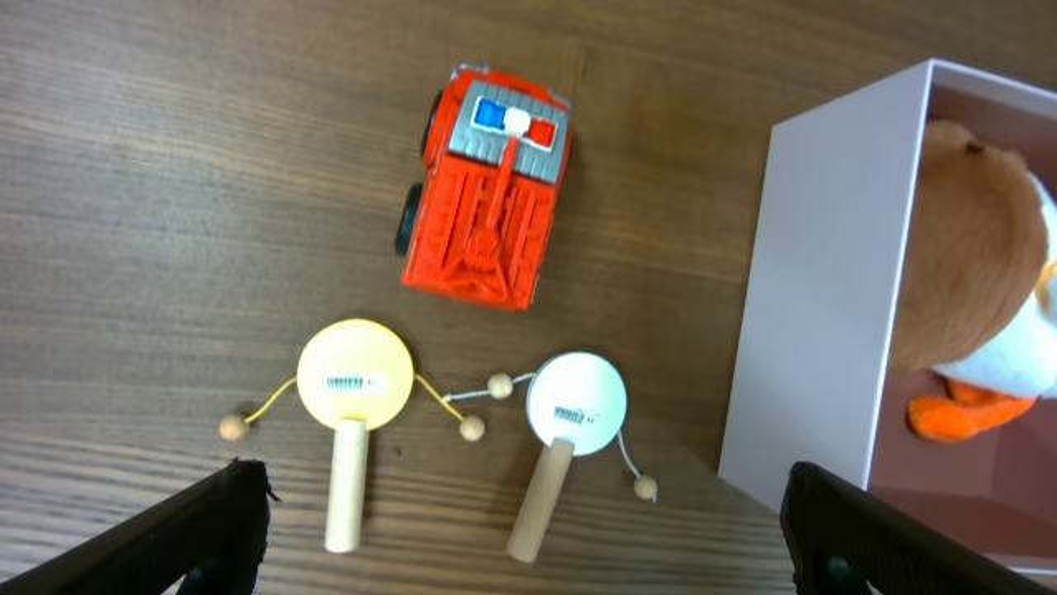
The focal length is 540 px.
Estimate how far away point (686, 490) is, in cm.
28.5
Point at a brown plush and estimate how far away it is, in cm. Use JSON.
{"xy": [975, 261], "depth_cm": 20.9}
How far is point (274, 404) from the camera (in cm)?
24.1
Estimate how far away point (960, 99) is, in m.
0.226
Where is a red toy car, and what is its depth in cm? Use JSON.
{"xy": [497, 139], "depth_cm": 18.8}
